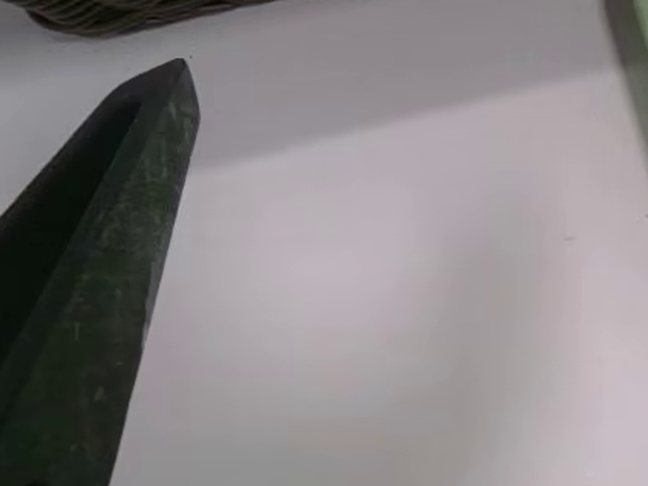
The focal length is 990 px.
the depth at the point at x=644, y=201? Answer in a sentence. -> The point at x=644, y=201 sits 251 mm from the camera.
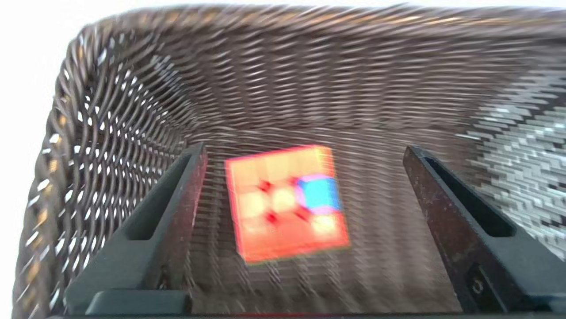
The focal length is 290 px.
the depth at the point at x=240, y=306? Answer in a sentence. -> The point at x=240, y=306 sits 204 mm from the camera.
